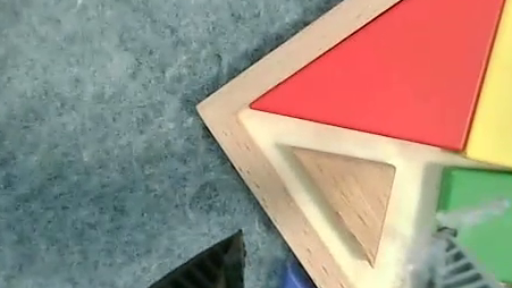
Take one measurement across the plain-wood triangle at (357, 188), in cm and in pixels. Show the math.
Actual span ≈ 2.4 cm
Endpoints: (332, 207), (391, 165)
Apparent span = √((391 − 332)² + (207 − 165)²) = 72 px
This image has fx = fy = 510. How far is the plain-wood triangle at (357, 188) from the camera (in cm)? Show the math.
Depth = focal length × actual span / apparent span = 510 × 2.4 / 72 = 17.0 cm
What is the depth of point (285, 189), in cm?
17.0
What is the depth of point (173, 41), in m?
0.17
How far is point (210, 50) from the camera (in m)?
0.17
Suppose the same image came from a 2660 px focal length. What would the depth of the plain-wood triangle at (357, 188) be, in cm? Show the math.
Depth = focal length × actual span / apparent span = 2660 × 2.4 / 72 = 88.7 cm
